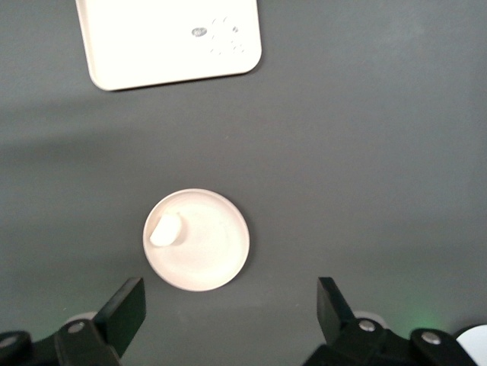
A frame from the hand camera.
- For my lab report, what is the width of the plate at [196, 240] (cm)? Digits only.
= 20.4
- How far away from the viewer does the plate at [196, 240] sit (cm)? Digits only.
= 56.7
